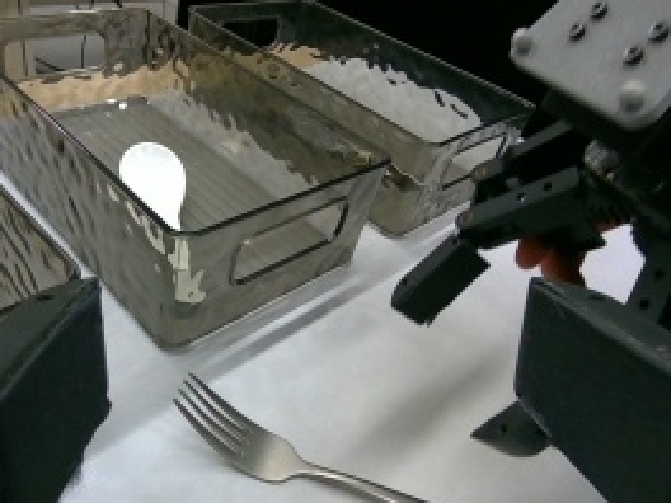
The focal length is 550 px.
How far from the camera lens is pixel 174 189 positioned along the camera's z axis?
1.149 ft

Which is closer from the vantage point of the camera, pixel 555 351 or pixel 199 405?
pixel 555 351

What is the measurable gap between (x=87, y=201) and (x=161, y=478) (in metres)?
0.141

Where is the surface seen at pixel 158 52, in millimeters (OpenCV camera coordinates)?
(-143, -162, 437)

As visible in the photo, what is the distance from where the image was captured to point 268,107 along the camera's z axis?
37.8 cm

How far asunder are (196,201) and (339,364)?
6.16 inches

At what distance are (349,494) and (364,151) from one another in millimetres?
193

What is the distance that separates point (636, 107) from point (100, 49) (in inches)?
15.61

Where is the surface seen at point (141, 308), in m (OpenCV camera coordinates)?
(-0.098, 0.029, 0.269)

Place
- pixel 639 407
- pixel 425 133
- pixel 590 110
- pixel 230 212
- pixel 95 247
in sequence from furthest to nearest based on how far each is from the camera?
pixel 425 133, pixel 230 212, pixel 95 247, pixel 590 110, pixel 639 407

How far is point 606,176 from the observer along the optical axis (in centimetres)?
19.4

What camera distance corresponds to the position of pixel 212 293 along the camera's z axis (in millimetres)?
263

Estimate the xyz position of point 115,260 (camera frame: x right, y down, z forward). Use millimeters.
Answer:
(-112, 4, 269)

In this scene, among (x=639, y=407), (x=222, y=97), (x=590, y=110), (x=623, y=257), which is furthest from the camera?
(x=623, y=257)

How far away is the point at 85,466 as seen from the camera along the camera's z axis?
0.212 m

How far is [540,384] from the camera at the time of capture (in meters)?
0.093

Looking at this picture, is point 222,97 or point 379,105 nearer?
point 222,97

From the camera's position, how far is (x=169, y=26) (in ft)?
1.372

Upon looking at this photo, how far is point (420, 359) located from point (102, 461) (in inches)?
6.90

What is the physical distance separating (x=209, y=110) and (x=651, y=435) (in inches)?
15.54

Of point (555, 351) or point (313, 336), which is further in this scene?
point (313, 336)

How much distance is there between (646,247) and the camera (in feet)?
0.618

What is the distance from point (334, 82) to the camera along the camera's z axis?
0.572 metres
